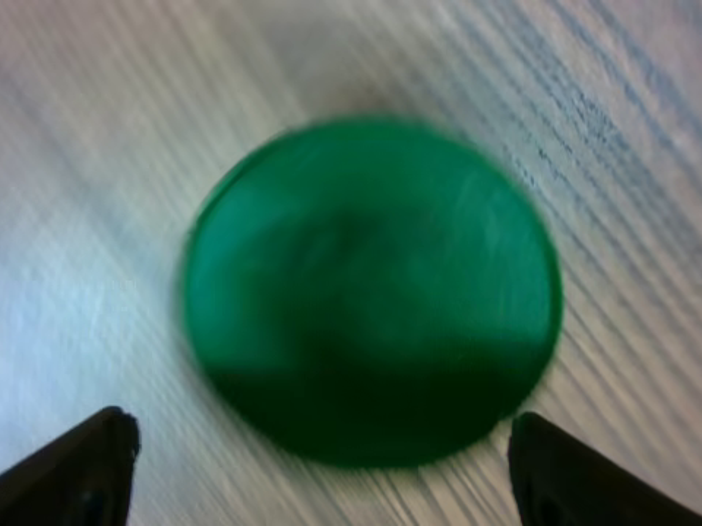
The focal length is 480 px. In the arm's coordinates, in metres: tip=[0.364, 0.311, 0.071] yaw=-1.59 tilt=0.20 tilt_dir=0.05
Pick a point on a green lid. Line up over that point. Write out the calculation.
Green lid: at (373, 276)
Where the gripper would land: (331, 435)
Offset right in the picture ≈ 0.006 m
Offset up in the picture ≈ 0.035 m
Picture right, in the arm's axes = (cos(yaw), sin(yaw)) = (cos(-1.59), sin(-1.59)) = (-0.019, -1.000)
Picture up, in the arm's axes = (-sin(yaw), cos(yaw)) = (1.000, -0.019)
Move = offset right * picture right + offset up * picture up = 0.006 * (-0.019, -1.000) + 0.035 * (1.000, -0.019) = (0.035, -0.007) m
Goal = tip + move = (0.364, 0.311) + (0.035, -0.007) = (0.399, 0.304) m
Distance to move = sqrt(0.035^2 + (-0.007)^2) = 0.036 m
Lined up before moving (within 0.02 m)? 0.036 >= 0.02, so no
